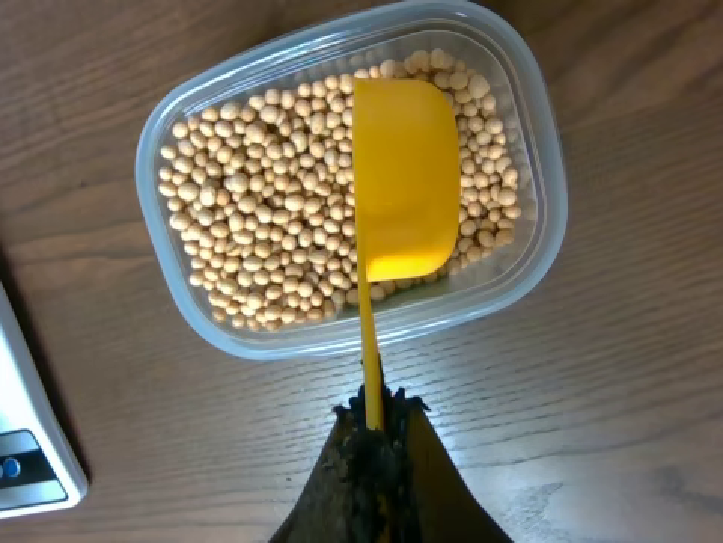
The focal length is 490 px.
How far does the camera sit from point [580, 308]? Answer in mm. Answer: About 245 millimetres
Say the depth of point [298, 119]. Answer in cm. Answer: About 19.6 centimetres
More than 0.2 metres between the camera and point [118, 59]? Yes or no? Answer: Yes
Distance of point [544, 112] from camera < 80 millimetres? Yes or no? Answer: No
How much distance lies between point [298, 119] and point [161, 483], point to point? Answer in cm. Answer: About 25.1 centimetres
